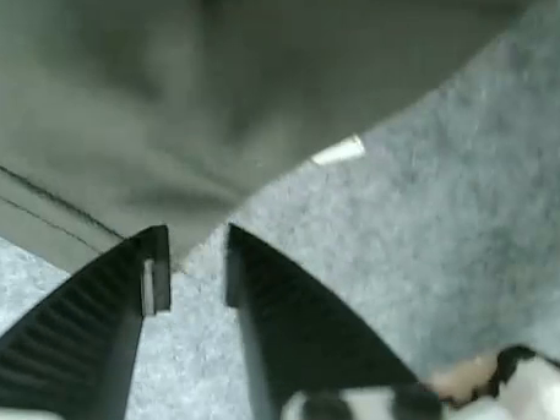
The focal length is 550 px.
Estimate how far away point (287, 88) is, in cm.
15.9
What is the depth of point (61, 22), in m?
0.14
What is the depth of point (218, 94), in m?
0.16
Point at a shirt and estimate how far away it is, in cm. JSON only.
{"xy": [179, 38], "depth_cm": 15.1}
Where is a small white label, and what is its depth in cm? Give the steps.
Position in the image: (337, 152)
Edge pixels: (312, 158), (363, 145)
Span in the image = sqrt((363 - 312)**2 + (158 - 145)**2) = 53 px
Actual span ~ 1.7 cm
Distance = focal length * actual span / span in the image = 550 * 1.7 / 53 = 17.6 cm
